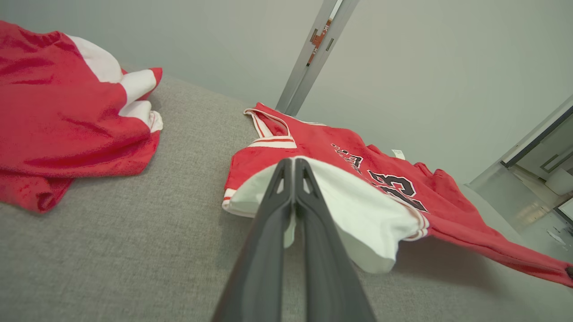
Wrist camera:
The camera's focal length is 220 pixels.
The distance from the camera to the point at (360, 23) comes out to 58 centimeters.
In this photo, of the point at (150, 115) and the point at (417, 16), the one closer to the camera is the point at (150, 115).
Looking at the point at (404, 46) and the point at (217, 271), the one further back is the point at (404, 46).
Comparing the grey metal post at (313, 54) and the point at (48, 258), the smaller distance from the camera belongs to the point at (48, 258).
